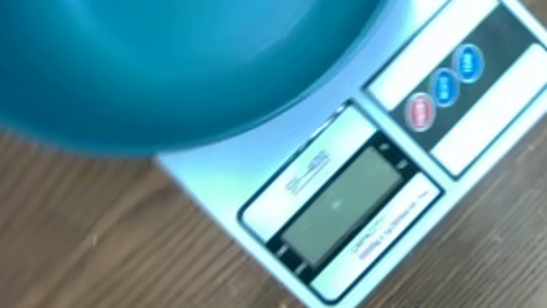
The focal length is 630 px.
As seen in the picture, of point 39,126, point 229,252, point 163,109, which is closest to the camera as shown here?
point 39,126

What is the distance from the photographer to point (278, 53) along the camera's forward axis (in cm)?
24.6

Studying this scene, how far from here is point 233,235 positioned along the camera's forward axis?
10.44 inches

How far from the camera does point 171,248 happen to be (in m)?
0.289

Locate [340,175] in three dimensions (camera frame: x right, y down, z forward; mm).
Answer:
(28, 9, 259)

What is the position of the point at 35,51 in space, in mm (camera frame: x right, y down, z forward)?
(-81, -37, 243)

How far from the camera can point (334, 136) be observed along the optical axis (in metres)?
0.258

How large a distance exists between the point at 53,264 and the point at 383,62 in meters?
0.167

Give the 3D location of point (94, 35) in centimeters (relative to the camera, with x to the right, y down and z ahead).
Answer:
(-6.6, -4.5, 25.9)

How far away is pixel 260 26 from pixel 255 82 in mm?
27

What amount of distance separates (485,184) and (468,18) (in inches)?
2.87

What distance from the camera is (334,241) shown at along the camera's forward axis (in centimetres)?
26.0

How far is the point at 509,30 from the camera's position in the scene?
24.9 cm

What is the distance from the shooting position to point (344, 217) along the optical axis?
259mm

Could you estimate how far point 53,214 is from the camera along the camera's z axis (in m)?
0.300

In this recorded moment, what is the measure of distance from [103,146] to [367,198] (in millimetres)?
111

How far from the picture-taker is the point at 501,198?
10.37 inches

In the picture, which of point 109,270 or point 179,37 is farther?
point 109,270

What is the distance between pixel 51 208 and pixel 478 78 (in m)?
0.193

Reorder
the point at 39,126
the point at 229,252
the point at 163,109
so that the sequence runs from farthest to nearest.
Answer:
1. the point at 229,252
2. the point at 163,109
3. the point at 39,126

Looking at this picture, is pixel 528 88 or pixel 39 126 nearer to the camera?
pixel 39 126

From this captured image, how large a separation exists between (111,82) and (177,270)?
0.088 meters

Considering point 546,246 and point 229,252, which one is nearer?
point 546,246
